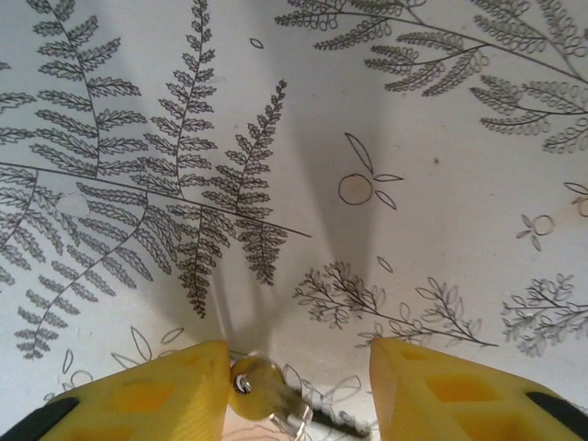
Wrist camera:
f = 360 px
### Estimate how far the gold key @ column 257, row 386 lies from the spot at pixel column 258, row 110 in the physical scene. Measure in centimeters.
Approx. 7.2 centimeters.

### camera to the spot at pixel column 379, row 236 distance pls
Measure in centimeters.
Approx. 9.2 centimeters.

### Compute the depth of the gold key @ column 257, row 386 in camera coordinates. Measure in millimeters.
Approx. 97 millimeters.

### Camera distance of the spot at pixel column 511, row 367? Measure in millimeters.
Approx. 103 millimeters.

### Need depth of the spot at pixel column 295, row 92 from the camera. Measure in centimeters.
Approx. 8.3 centimeters.

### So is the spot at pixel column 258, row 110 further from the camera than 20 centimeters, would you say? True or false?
False.

